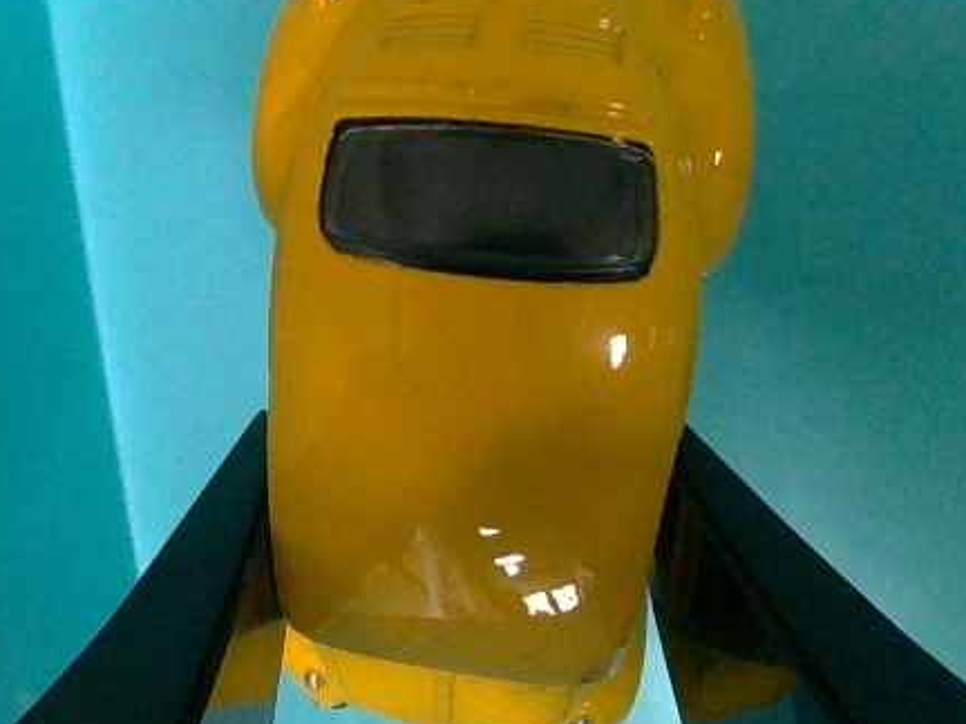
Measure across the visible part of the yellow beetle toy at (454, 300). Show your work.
Actual span: about 3.6 cm
Edges: (274, 264), (697, 349)
Apparent span = sqrt((697 - 274)^2 + (349 - 264)^2) = 431 px
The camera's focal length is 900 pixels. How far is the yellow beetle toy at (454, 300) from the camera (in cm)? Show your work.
Distance = focal length * actual span / apparent span = 900 * 3.6 / 431 = 7.5 cm
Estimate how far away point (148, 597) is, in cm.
6.7
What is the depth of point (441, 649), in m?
0.077
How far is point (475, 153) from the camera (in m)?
0.071
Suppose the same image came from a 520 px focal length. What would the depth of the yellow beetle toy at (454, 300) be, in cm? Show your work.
Distance = focal length * actual span / apparent span = 520 * 3.6 / 431 = 4.3 cm
